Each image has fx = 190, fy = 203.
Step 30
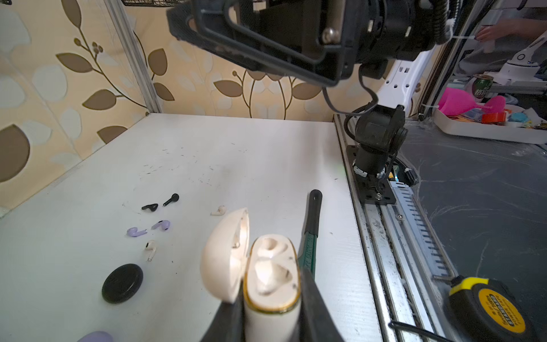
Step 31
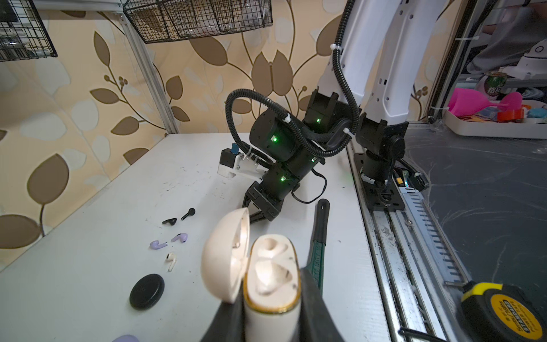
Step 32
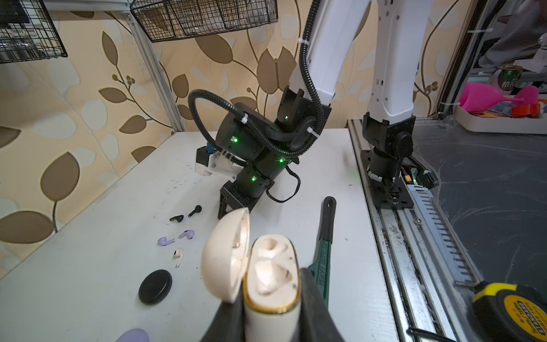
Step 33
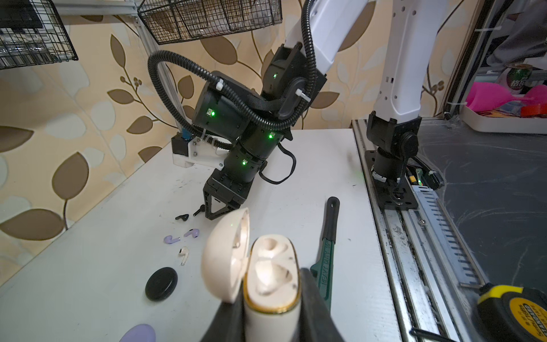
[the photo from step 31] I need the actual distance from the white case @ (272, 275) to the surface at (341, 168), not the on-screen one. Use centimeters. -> Estimated: 48.0 cm.
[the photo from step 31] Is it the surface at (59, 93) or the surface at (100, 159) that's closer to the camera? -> The surface at (59, 93), it seems.
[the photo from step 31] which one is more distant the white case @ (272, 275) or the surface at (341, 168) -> Looks like the surface at (341, 168).
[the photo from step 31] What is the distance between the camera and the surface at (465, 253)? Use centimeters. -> Around 30.8 cm.
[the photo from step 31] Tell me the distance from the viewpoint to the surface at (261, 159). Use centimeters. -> Looks like 36.8 cm.
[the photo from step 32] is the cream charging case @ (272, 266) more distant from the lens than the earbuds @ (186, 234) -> no
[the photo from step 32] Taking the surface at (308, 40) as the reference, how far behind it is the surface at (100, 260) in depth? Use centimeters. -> It's 12.1 cm farther away.
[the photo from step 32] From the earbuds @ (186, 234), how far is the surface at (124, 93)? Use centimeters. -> About 54.1 cm apart.
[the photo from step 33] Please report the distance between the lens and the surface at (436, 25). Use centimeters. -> That's 27.8 cm.
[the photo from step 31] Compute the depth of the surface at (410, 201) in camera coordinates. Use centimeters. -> The surface at (410, 201) sits about 39.9 cm away.
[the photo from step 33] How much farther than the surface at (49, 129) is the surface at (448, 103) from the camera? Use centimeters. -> Estimated 14.7 cm.
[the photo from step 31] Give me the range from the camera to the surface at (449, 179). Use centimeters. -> About 43.4 cm.
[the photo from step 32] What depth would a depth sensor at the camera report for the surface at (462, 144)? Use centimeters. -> Roughly 51.1 cm from the viewpoint.
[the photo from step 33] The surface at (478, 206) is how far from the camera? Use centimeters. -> About 36.0 cm.
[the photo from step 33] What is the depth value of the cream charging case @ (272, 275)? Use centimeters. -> 7.2 cm from the camera.
